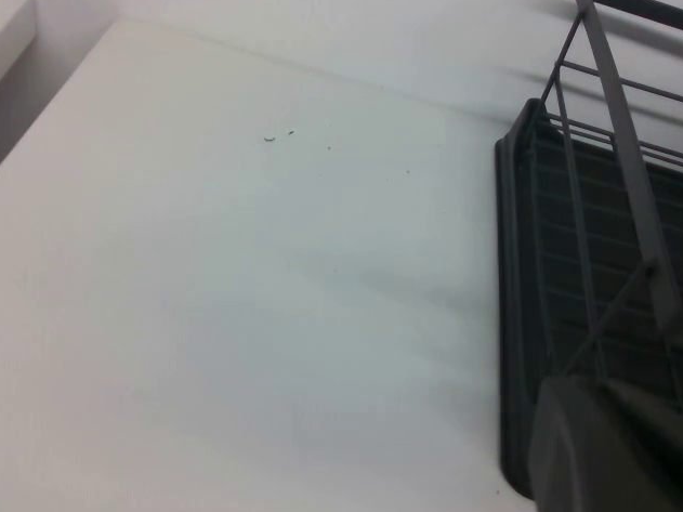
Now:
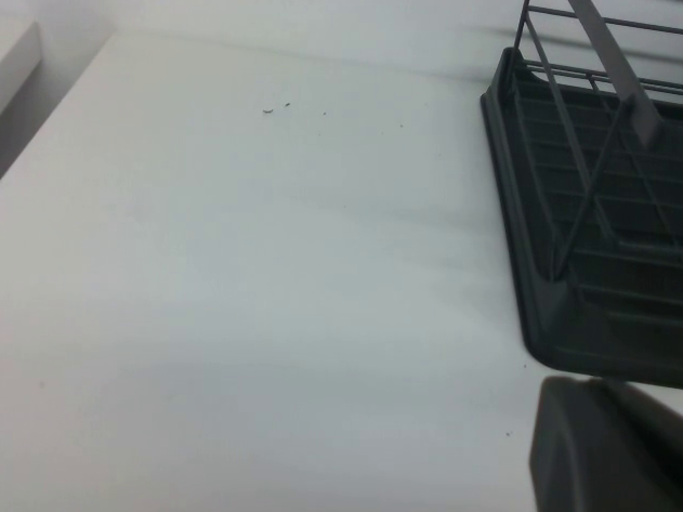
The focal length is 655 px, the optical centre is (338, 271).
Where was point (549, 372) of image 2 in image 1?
[523, 502]
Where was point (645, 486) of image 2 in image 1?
on the gripper
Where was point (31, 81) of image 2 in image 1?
[23, 55]
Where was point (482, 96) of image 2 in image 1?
[497, 144]
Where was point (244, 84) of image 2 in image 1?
[249, 102]
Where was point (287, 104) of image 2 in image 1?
[291, 132]
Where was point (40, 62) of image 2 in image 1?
[36, 36]
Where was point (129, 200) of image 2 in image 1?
[106, 244]
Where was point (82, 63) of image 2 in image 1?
[80, 43]
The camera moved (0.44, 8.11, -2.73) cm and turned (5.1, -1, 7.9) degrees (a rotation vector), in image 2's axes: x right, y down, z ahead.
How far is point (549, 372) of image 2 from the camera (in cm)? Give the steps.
In image 1: (523, 502)
Lens distortion: small
Corrected for the turn = (523, 502) rotated by (-5.1, 1, -7.9) degrees = (577, 541)
Shift in y = 541 - 372 = 169 px
Pixels from centre = 541 - 271 = 270 px
Depth = (focal length * move down - pixels from centre * move ahead) / shift = (655 * 8.11 - 270 * (-2.73)) / 169 = (5312.05 - (-737.1)) / 169 = 6049.15 / 169 = 35.8 cm
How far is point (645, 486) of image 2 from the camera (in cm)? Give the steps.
In image 1: it moves with the camera, so can't triangulate
Estimated depth: about 8.1 cm
